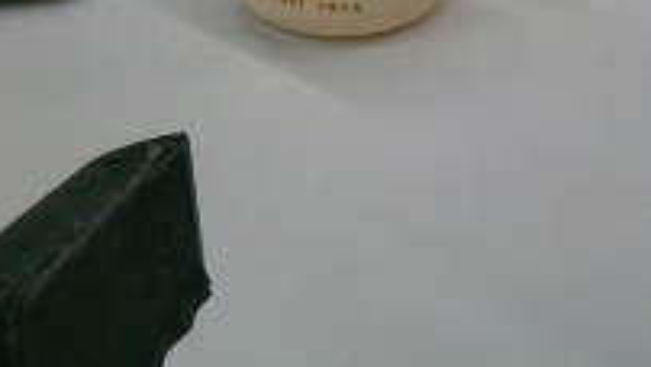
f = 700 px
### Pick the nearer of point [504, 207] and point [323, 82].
Point [504, 207]

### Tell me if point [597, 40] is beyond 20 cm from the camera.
Yes

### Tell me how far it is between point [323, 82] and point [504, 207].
~9.7 cm

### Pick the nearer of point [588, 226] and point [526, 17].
Point [588, 226]

